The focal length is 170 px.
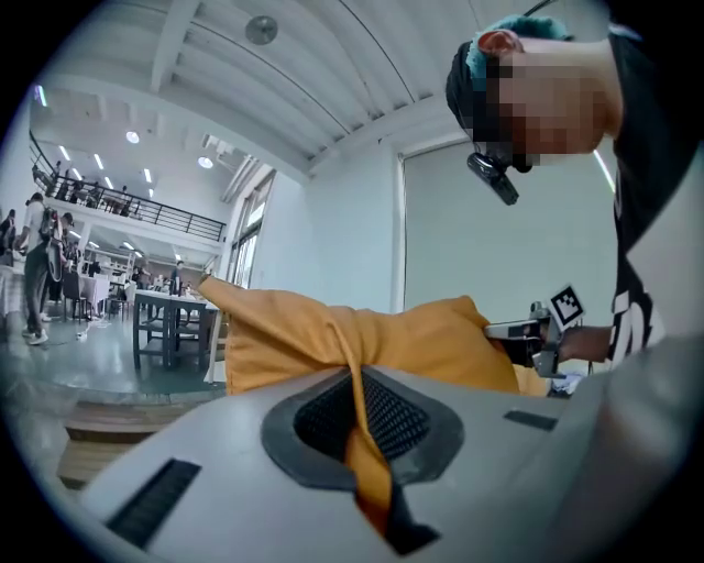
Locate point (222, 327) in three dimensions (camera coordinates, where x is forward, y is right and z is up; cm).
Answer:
(204.7, -193.2, -68.9)

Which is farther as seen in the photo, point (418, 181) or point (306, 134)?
point (306, 134)

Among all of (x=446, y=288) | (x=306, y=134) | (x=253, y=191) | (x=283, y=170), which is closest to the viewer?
(x=446, y=288)

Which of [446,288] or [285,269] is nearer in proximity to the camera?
[446,288]

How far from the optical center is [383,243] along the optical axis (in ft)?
3.592

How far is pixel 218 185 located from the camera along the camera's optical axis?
16.199ft

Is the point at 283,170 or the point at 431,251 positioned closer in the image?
the point at 431,251

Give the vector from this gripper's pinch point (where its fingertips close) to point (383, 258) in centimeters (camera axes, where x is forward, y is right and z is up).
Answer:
(96.9, 19.4, 19.9)

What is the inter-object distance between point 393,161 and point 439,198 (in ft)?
1.677

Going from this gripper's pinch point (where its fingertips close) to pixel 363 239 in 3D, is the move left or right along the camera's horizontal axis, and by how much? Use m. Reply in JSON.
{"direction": "right", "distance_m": 0.072}

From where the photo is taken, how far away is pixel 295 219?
1.892 m

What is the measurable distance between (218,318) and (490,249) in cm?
218.7

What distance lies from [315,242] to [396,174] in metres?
0.956

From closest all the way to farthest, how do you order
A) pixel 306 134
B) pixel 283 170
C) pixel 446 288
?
pixel 446 288 → pixel 306 134 → pixel 283 170

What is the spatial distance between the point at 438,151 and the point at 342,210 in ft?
3.290

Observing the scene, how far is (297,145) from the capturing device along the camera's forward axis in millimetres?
1563

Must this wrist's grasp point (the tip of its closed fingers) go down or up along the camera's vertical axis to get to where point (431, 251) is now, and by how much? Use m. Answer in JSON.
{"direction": "up", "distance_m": 0.257}

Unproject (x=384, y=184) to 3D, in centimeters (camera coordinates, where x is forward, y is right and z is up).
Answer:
(116.7, 24.5, 75.2)

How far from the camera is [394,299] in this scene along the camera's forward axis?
1033 mm

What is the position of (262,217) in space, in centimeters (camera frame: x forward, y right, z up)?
(309.4, -189.2, 133.8)

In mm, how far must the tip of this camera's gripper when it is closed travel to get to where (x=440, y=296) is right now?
1032

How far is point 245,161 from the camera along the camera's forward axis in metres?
3.667

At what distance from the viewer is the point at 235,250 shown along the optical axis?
4.550 metres

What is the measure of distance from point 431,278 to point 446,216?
46.3cm

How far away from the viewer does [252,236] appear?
377.4cm

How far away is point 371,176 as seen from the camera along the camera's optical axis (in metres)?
1.268

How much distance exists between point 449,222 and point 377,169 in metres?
0.733
